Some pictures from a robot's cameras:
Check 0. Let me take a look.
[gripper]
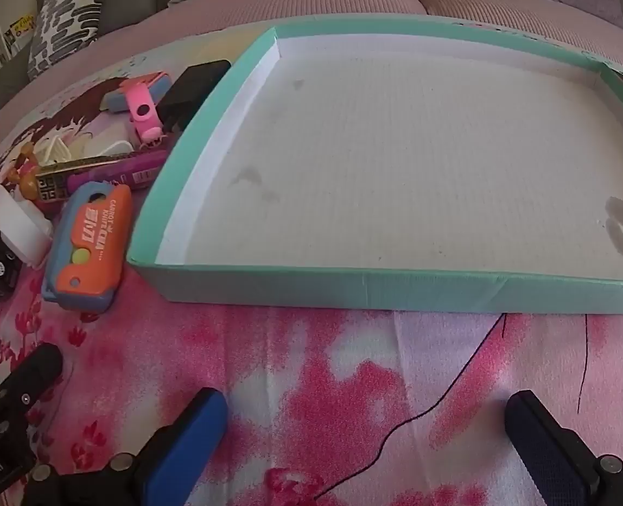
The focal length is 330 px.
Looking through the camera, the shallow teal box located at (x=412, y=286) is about 9.8 cm away.
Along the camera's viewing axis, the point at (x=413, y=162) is 15.4 cm out.
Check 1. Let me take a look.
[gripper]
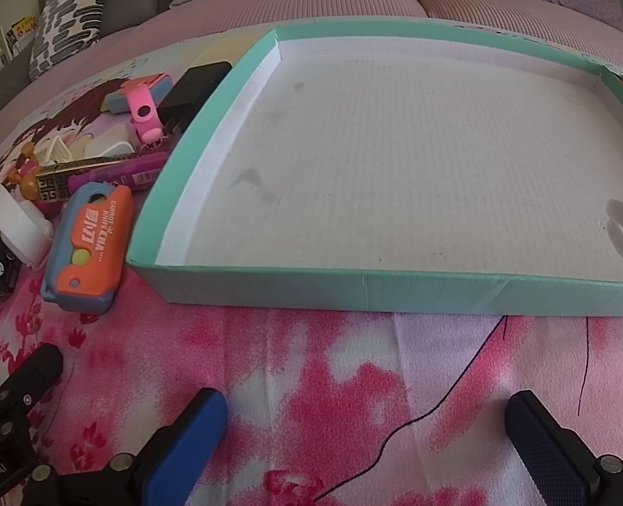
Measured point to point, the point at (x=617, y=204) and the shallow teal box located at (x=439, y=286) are 13.6 cm apart.
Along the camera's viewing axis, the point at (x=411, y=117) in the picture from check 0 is 17.5 cm out.
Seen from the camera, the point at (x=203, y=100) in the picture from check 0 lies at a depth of 20.5 cm.
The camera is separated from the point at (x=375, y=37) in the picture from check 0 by 22.8 cm.
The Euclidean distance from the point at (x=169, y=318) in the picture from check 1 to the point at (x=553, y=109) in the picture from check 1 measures 26.7 cm.
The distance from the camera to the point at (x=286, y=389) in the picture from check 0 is 10.5 cm.
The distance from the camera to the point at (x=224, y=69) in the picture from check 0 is 21.2 cm.
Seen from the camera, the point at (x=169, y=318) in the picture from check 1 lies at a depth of 12.9 cm.
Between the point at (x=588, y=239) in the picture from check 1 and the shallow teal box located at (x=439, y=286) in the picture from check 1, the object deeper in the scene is the point at (x=588, y=239) in the picture from check 1.
